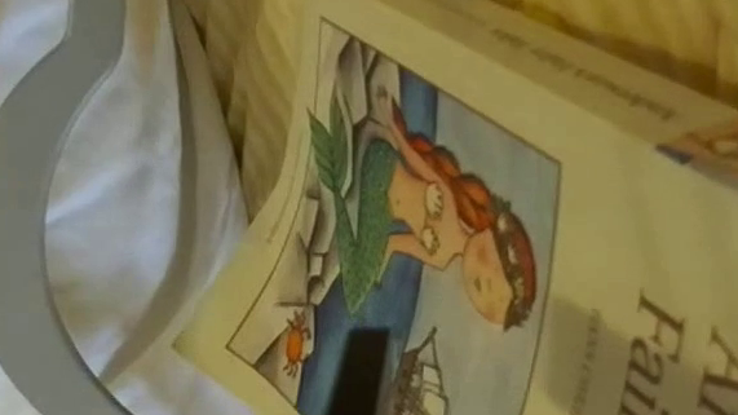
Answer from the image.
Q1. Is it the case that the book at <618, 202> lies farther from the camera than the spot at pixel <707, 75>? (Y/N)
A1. N

